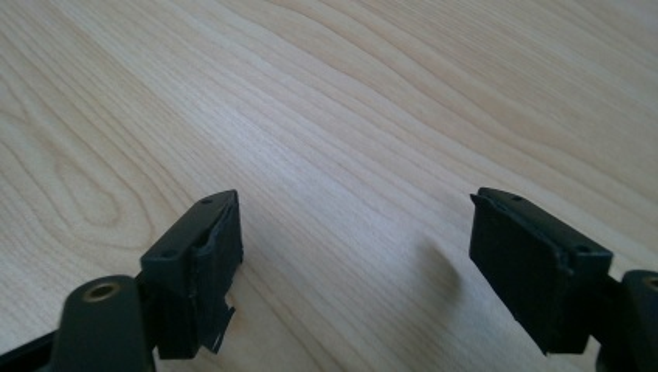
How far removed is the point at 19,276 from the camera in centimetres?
9.9

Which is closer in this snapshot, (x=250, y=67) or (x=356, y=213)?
(x=356, y=213)

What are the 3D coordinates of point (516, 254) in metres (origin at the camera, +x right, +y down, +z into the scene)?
(0.043, 0.016, 0.076)

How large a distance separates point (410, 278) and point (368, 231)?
0.020 meters

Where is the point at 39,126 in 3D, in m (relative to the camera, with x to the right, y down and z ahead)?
(-0.103, -0.021, 0.119)

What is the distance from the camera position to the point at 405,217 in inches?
4.71

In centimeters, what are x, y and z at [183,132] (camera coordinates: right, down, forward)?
(-5.4, -2.0, 12.5)

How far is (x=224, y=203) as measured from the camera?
82mm

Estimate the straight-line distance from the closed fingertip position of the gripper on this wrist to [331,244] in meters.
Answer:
0.015

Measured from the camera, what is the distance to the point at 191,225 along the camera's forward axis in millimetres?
72

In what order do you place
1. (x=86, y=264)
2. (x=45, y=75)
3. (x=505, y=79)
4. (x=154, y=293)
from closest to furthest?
(x=154, y=293) → (x=86, y=264) → (x=45, y=75) → (x=505, y=79)

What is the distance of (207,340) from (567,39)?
20.9 cm

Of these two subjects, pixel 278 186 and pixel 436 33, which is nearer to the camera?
pixel 278 186

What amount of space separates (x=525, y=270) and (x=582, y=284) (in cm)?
1.1

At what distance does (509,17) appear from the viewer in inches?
6.87

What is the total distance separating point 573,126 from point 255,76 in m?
0.139

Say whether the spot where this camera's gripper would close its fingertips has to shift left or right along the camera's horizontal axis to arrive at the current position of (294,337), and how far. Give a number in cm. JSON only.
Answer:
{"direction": "left", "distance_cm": 1.9}

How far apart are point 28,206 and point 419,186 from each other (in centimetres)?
13.2

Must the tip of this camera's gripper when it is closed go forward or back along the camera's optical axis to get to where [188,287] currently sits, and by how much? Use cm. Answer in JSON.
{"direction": "back", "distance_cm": 4.9}

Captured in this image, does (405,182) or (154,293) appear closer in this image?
(154,293)

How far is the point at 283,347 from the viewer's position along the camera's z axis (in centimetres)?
9.9

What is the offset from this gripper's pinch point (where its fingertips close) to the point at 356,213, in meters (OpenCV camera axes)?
(0.001, 0.003, 0.006)

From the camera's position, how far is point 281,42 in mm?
150

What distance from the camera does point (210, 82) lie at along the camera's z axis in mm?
136

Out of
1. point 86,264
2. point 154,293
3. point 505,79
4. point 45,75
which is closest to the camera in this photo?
point 154,293

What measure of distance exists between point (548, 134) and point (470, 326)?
90 mm

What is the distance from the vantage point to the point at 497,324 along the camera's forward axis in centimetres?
10.7
